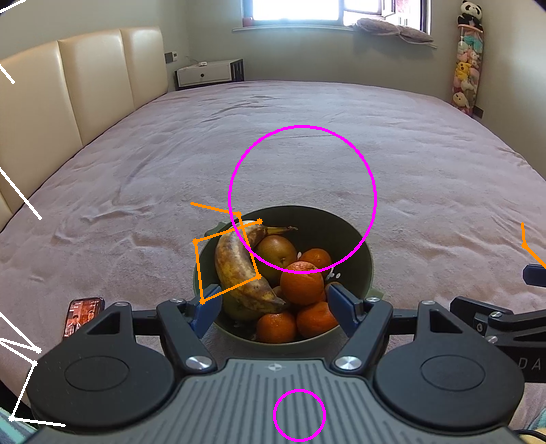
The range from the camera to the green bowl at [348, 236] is 1ft.
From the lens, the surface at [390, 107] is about 3ft away.
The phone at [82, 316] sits 1ft from the camera.
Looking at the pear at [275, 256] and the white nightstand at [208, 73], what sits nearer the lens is the pear.
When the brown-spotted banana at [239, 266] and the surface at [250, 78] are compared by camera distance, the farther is the surface at [250, 78].
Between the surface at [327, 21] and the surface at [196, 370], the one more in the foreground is the surface at [196, 370].
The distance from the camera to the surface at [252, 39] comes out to 6ft.
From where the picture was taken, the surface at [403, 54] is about 6ft away.
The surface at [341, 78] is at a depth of 6ft.
